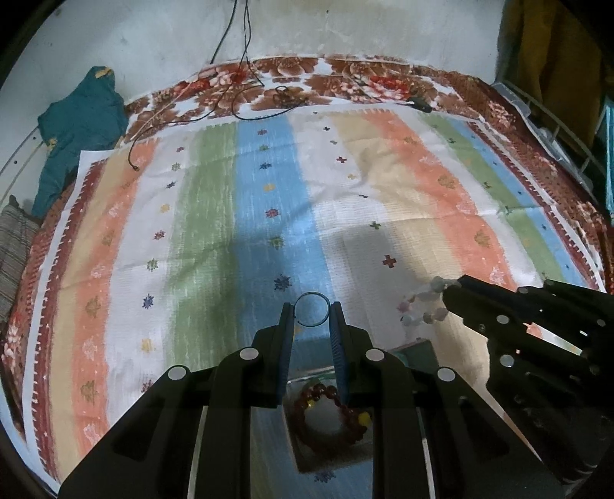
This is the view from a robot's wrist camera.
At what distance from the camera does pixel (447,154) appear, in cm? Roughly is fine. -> around 45cm
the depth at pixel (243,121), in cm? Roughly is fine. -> around 50cm
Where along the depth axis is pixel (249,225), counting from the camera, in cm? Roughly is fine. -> around 33cm
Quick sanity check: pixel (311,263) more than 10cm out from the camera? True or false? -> true
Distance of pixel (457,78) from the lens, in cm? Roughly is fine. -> around 66cm
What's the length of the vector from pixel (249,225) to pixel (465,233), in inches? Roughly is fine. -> around 13in
